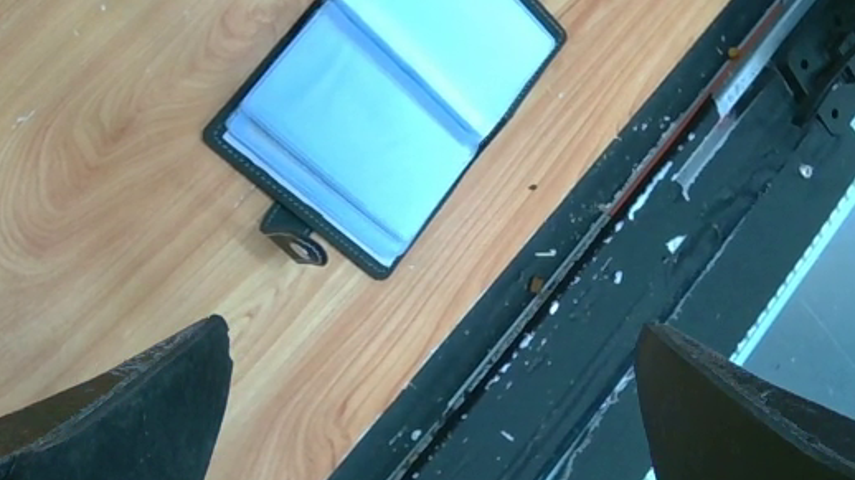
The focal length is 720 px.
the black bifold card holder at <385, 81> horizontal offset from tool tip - Left by 2.3 centimeters.
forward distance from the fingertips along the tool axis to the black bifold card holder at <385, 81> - 17.8 centimeters.
